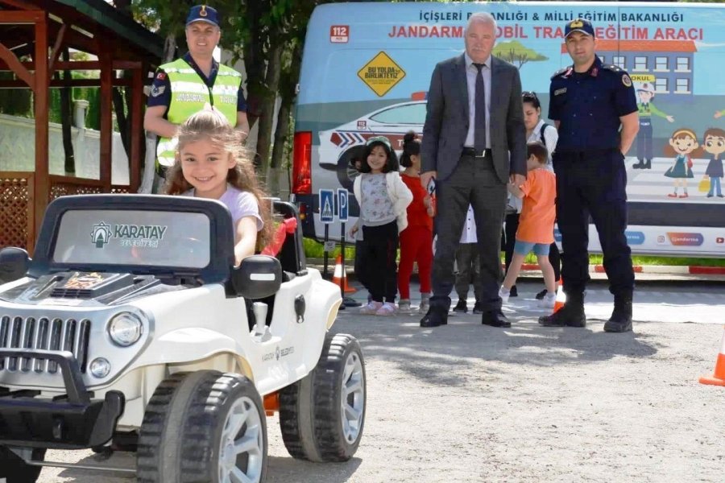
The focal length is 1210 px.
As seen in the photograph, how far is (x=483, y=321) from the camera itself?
902cm

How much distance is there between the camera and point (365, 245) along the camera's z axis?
33.4 ft

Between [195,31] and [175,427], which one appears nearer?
[175,427]

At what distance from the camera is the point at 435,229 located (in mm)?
9016

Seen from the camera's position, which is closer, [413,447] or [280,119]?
[413,447]

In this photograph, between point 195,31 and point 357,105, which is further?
point 357,105

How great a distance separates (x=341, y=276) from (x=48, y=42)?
611 cm

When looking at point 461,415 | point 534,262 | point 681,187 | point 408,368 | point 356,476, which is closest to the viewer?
point 356,476

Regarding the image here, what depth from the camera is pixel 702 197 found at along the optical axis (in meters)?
12.4

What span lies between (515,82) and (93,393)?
19.4ft

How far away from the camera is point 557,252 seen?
37.0ft

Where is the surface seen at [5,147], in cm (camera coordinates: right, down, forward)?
(-750, -197, 2530)

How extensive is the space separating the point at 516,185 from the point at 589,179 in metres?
0.53

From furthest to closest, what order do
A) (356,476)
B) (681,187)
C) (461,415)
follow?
(681,187) → (461,415) → (356,476)

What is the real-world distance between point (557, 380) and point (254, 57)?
34.8ft

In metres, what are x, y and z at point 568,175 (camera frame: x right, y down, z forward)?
(1.52, -0.48, 8.88)

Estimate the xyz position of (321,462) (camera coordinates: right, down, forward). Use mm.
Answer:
(-160, 852, 4645)

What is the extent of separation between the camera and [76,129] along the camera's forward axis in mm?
31688

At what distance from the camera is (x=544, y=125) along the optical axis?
10.6 metres

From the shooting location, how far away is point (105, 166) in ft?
53.8

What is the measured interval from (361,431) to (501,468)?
58 centimetres

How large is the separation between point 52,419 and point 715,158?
33.3ft

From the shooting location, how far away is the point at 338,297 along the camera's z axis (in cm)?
501
